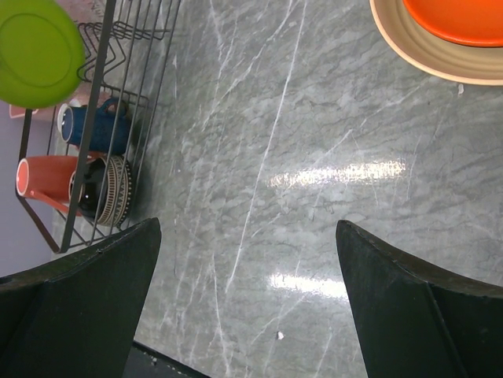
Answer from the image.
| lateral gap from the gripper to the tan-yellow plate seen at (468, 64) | right by 143mm |
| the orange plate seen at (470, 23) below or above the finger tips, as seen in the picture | above |
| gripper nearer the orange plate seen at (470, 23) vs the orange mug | the orange plate |
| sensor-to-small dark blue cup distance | 412mm |
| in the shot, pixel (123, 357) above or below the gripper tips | below |
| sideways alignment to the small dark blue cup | left by 243mm |
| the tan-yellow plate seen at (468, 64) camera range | 200mm |
